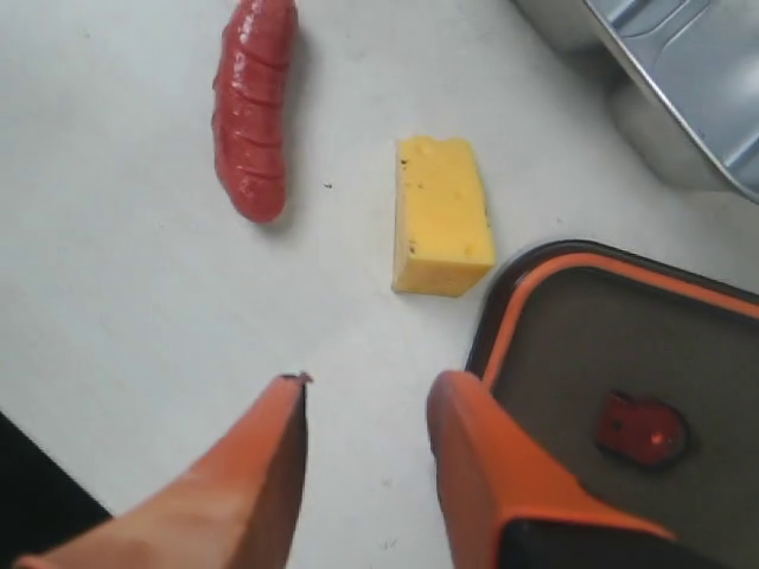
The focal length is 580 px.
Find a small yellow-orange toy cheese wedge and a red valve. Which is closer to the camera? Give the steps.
Small yellow-orange toy cheese wedge: at (442, 213), depth ≈ 23.4 cm
Red valve: at (638, 430), depth ≈ 27.4 cm
Depths: 23.4 < 27.4
Closer to the camera: small yellow-orange toy cheese wedge
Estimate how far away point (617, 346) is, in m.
0.277
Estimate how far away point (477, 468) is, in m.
0.088
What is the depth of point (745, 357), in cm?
28.7
